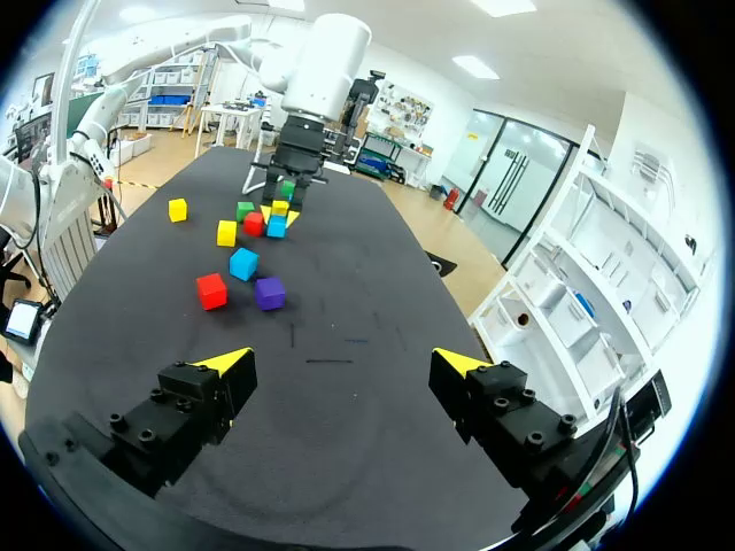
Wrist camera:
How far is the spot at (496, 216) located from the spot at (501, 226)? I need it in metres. approximately 0.22 m
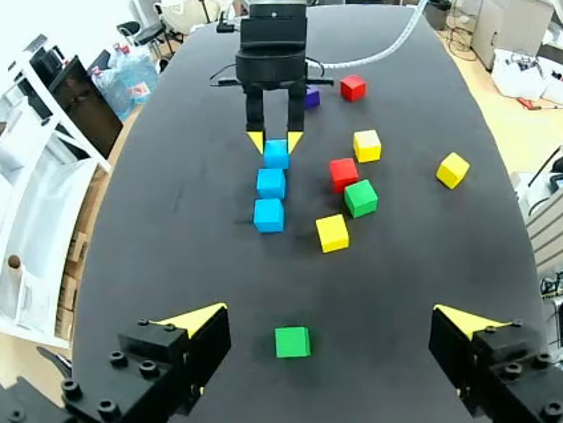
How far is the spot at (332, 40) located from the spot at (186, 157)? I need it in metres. approximately 0.41 m
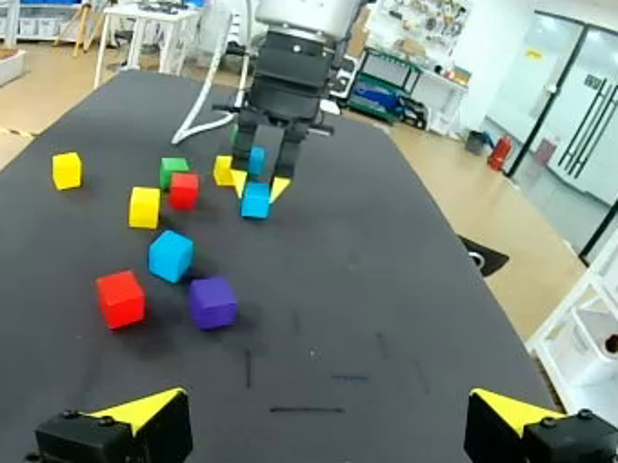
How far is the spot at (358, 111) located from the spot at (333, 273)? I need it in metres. approximately 3.85 m
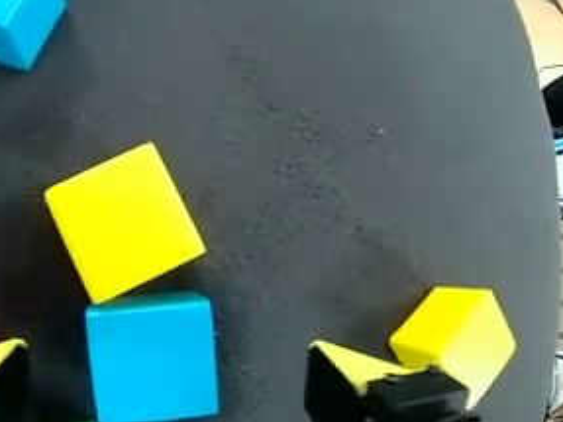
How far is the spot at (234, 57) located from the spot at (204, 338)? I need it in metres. approximately 0.10 m
